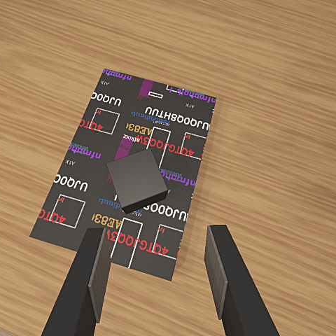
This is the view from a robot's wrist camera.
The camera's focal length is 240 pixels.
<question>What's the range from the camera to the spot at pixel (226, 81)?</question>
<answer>Maybe 0.351 m.</answer>
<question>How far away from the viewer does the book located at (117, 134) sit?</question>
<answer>About 0.283 m from the camera.</answer>
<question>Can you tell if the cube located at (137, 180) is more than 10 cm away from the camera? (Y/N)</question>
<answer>Y</answer>
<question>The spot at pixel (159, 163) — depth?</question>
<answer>About 0.275 m from the camera.</answer>
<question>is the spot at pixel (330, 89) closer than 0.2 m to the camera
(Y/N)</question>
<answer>N</answer>
